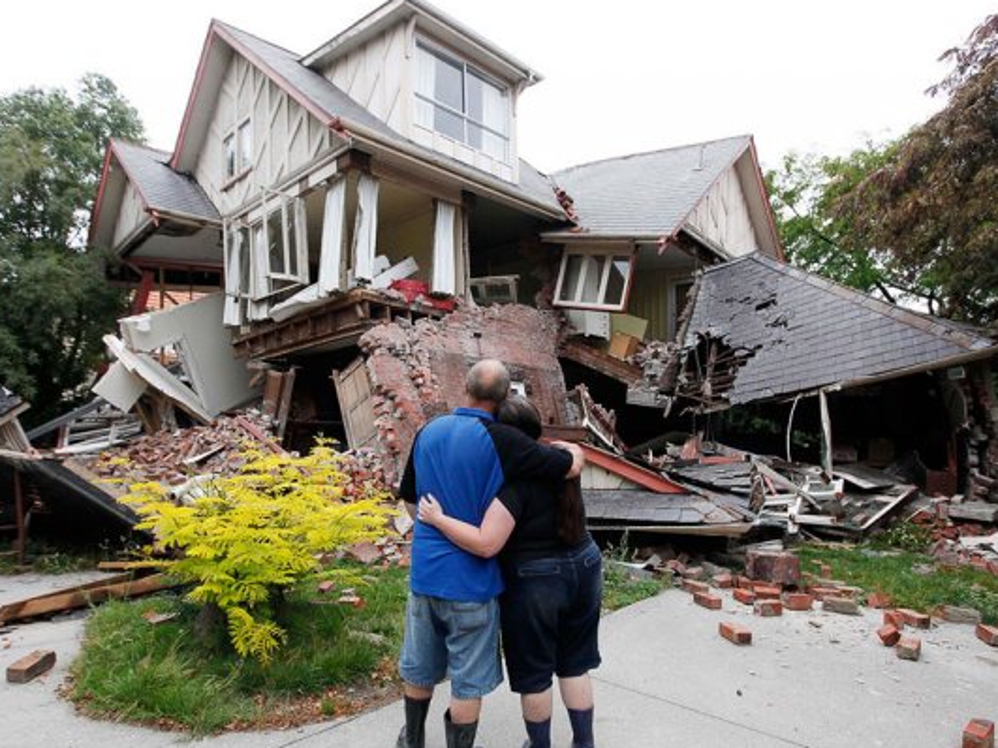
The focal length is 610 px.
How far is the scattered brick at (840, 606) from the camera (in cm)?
474.6
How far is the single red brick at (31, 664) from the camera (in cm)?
335.7
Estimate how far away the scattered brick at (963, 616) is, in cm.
467.6
